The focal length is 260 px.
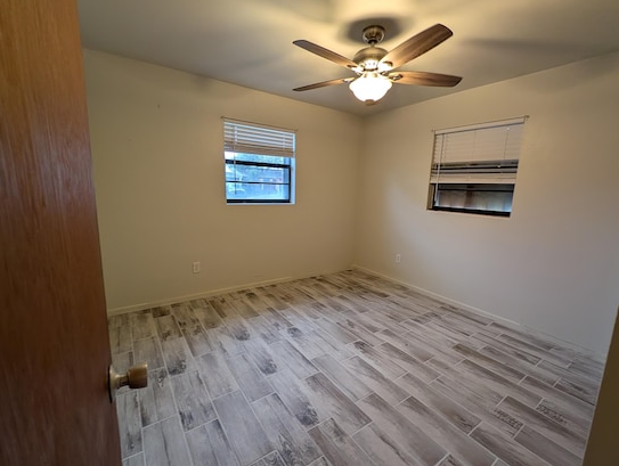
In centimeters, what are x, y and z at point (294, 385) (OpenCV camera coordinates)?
(-9, 103, 177)

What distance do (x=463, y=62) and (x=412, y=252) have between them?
2.15 metres

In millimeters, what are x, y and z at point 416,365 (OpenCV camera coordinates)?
(823, 1009, 1979)

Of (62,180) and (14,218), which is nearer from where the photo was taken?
(14,218)

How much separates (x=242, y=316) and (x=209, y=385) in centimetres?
97

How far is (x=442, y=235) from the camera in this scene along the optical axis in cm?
314

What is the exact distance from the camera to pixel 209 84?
2831 millimetres

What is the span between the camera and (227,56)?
232cm

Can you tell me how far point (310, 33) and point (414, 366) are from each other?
2586mm

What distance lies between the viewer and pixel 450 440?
139 centimetres

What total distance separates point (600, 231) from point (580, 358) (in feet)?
3.47

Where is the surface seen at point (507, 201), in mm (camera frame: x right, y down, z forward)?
(2036, -325, 2627)

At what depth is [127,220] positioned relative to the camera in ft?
8.68

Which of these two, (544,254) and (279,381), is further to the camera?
(544,254)

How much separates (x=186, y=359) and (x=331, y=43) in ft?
8.77

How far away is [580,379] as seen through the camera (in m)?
1.86

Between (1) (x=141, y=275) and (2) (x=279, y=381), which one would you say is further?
(1) (x=141, y=275)

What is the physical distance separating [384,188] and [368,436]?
10.0 feet

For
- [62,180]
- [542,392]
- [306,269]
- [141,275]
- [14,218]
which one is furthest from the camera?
[306,269]

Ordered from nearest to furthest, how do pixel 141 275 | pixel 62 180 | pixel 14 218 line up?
pixel 14 218, pixel 62 180, pixel 141 275

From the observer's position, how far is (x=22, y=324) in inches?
12.7

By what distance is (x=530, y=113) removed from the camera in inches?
93.2

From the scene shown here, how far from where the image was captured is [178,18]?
72.4 inches
